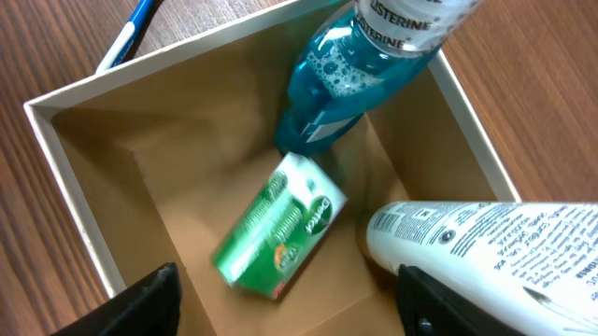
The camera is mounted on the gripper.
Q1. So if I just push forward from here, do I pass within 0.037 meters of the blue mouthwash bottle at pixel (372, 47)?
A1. no

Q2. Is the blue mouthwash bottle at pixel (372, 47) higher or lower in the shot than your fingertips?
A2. higher

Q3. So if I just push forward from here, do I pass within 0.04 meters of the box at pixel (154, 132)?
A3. no

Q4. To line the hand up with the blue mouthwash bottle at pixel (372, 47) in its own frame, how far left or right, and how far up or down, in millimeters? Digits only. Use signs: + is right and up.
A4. 26, 65

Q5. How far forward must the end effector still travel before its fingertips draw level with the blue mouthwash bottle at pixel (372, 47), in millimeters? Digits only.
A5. 40

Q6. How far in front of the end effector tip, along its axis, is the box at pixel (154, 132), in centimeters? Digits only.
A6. 13.4

